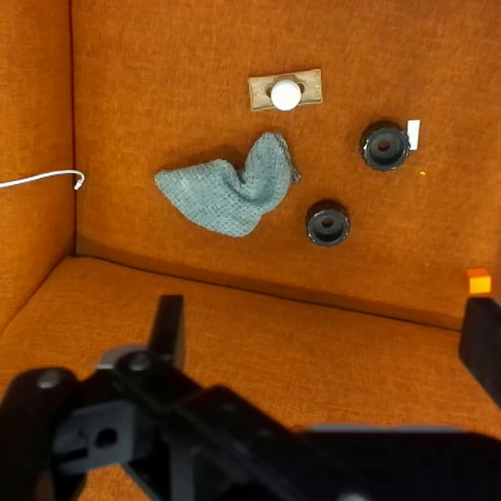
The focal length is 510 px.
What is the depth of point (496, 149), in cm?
65.1
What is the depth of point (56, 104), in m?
0.67
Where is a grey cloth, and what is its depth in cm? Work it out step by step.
Pixel: (223, 197)
Endpoints: (180, 211), (295, 169)
Apparent size = √((295 − 180)² + (211 − 169)²) = 122 px
Physical size ≈ 16.5 cm
Depth = focal length × physical size / apparent size = 510 × 16.5 / 122 = 69.0 cm
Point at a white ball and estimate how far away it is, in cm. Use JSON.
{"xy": [284, 91], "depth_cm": 61.7}
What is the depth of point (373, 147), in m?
0.65
